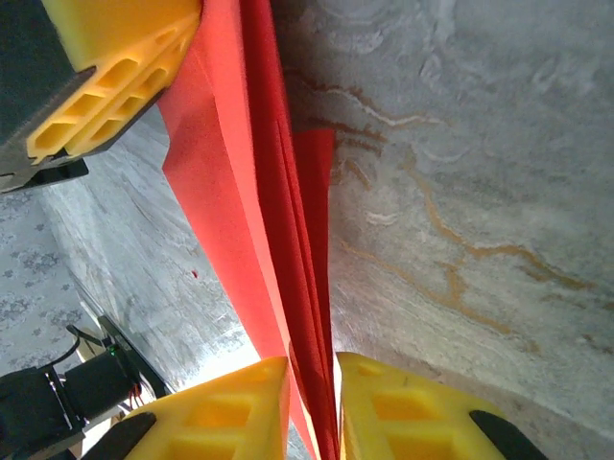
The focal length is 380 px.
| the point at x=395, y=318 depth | 9 cm. |
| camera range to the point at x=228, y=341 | 18 cm. |
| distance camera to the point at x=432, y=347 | 9 cm. |
